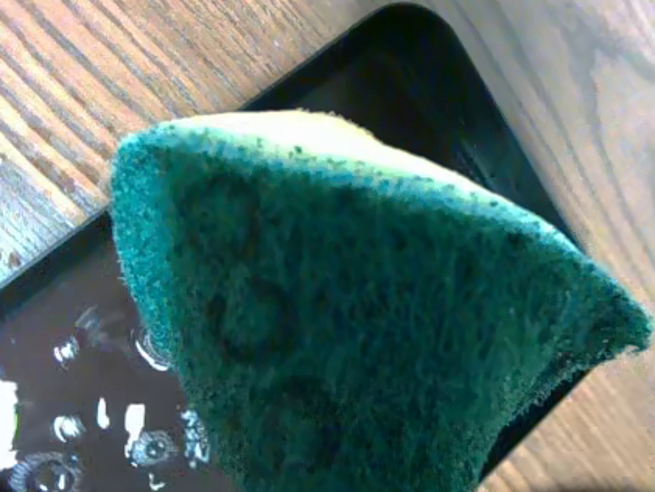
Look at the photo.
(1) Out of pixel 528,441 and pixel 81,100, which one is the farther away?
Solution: Pixel 528,441.
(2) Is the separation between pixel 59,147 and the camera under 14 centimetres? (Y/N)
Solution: N.
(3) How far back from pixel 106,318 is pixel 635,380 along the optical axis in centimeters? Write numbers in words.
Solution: Nine centimetres.
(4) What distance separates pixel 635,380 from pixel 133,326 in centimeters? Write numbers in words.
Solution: Twenty-nine centimetres.
